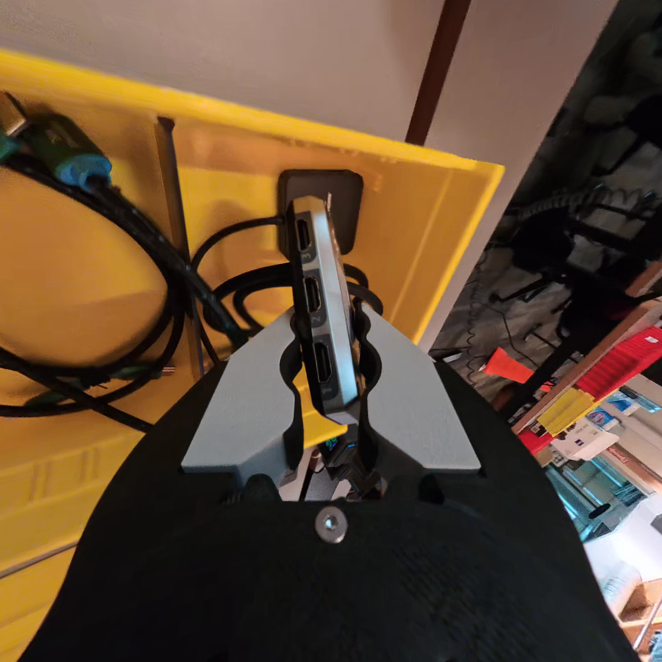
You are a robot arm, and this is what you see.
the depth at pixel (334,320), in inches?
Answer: approximately 4.3 in
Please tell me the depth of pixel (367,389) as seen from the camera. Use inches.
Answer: approximately 3.3 in
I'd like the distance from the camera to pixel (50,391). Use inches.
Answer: approximately 7.4 in
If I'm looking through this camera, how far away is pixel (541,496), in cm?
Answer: approximately 5.8 cm
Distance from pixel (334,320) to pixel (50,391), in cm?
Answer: approximately 21.0 cm
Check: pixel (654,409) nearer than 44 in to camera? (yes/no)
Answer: no
